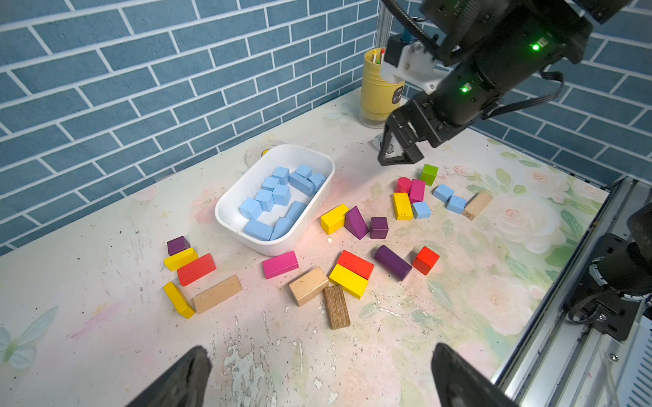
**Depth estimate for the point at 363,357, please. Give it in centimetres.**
32.6 cm

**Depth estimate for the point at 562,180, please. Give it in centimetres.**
51.6 cm

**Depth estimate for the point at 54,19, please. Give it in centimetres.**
35.1 cm

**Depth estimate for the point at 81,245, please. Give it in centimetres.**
45.4 cm

